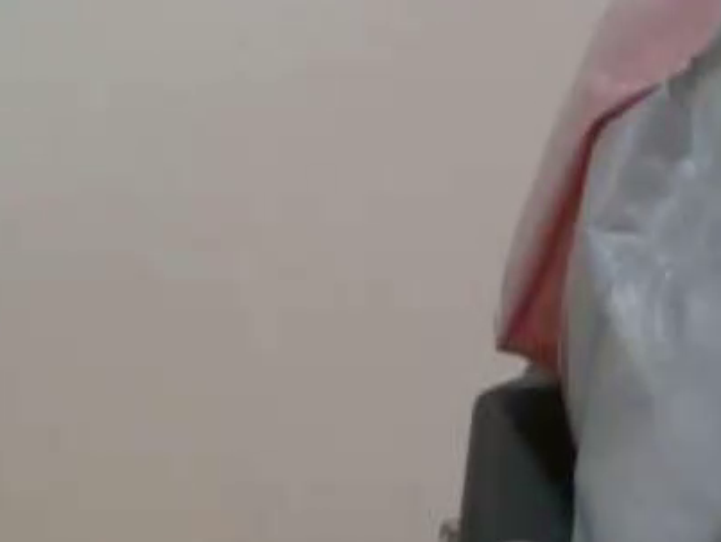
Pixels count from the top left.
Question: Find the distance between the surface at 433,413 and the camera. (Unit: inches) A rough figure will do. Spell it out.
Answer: thirty-one inches

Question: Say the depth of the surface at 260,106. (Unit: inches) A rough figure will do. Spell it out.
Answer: thirty inches

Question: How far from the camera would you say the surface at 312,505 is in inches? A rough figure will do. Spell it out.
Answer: thirty inches

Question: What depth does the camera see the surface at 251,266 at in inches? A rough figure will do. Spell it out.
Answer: thirty inches

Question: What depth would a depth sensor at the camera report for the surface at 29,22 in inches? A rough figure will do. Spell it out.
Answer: twenty-nine inches

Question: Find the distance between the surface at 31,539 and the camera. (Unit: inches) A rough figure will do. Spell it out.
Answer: twenty-eight inches

